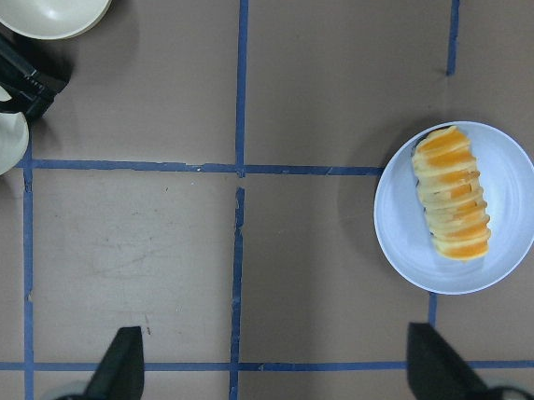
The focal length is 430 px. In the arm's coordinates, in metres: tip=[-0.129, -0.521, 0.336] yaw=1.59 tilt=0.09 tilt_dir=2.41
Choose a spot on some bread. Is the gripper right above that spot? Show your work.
Bread: pixel (443, 161)
Spot straight below the gripper: (232, 215)
Offset right in the picture ≈ 0.228 m
Offset up in the picture ≈ 0.059 m
Picture right, in the arm's axes = (cos(yaw), sin(yaw)) = (cos(1.59), sin(1.59)) = (-0.019, 1.000)
Picture up, in the arm's axes = (-sin(yaw), cos(yaw)) = (-1.000, -0.019)
Move = offset right × picture right + offset up × picture up = 0.228 × (-0.019, 1.000) + 0.059 × (-1.000, -0.019) = (-0.063, 0.227) m
Target = tip + move = (-0.129, -0.521) + (-0.063, 0.227) = (-0.192, -0.294) m
Length of the move = √((-0.063)² + 0.227²) = 0.236 m
Lined up (within 0.02 m)? 0.236 ≥ 0.02, so no
